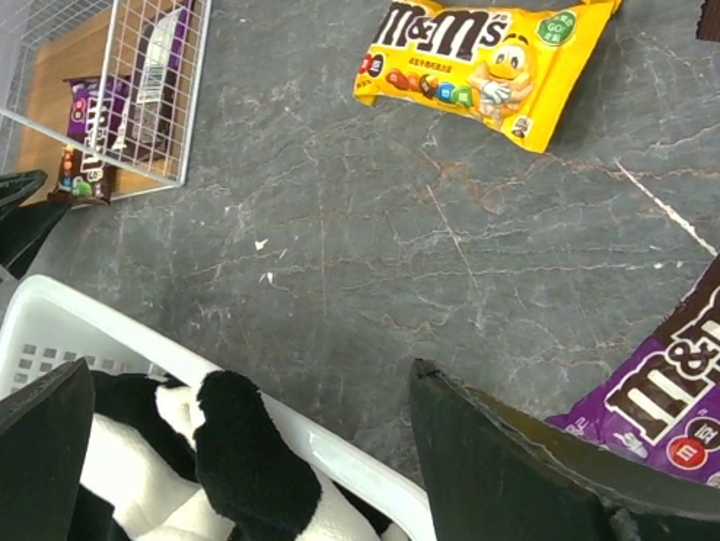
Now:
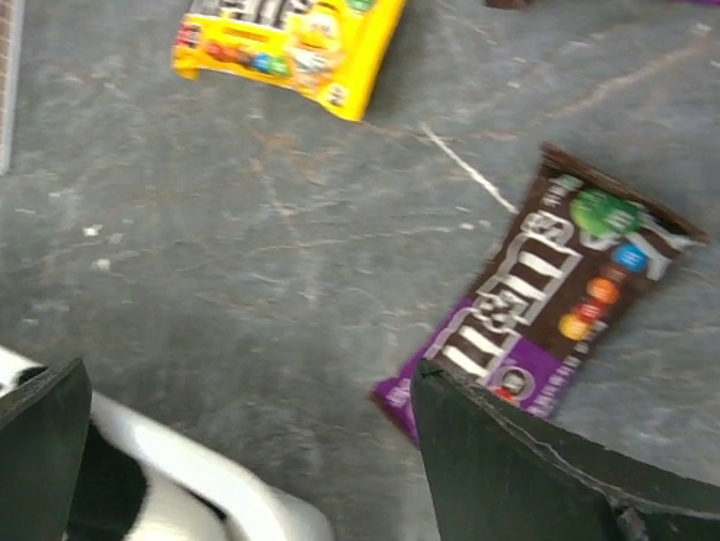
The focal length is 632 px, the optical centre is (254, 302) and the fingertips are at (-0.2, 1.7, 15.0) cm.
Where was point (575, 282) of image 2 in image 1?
out of view
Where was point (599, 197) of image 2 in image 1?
out of view
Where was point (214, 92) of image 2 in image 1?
[391, 118]
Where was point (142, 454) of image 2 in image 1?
[316, 460]
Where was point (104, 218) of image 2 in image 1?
[272, 233]
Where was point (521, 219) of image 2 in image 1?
out of view
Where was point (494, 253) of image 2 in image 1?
[690, 296]
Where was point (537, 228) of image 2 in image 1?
out of view
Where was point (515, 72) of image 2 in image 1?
out of view
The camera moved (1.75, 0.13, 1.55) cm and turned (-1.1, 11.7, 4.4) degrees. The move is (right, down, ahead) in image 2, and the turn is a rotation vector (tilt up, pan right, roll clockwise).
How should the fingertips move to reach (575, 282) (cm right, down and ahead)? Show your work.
Match in image 1: out of view, so can't triangulate
Estimated depth ≈ 21.5 cm
Right of the camera = (x - centre x) × depth / focal length = (575 - 254) × 21.5 / 632 = 10.9 cm
Down from the camera = (y - centre y) × depth / focal length = (282 - 302) × 21.5 / 632 = -0.7 cm
Offset = (right, down, depth) - fingertips = (10.9, -0.7, 21.5) - (-0.2, 1.7, 15.0) = (11.1, -2.4, 6.5) cm
Between the fingers? no
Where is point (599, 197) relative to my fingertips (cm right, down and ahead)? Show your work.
Match in image 1: out of view, so can't triangulate
Estimated depth ≈ 21.9 cm
Right of the camera ≈ 12.1 cm
Down from the camera ≈ -3.7 cm
Offset = (right, down, depth) - fingertips = (12.1, -3.7, 21.9) - (-0.2, 1.7, 15.0) = (12.3, -5.4, 6.9) cm
Between the fingers? no
